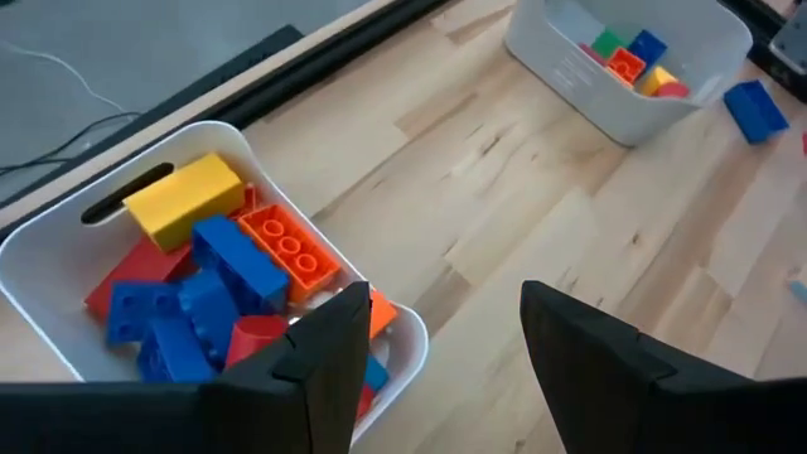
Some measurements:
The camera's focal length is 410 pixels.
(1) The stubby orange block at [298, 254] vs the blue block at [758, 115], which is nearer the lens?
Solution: stubby orange block
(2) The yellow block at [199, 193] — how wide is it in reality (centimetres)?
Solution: 3.3
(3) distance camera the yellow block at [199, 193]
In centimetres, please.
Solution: 24.8
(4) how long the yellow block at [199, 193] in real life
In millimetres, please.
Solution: 60
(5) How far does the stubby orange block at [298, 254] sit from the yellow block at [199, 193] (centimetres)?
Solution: 6.9
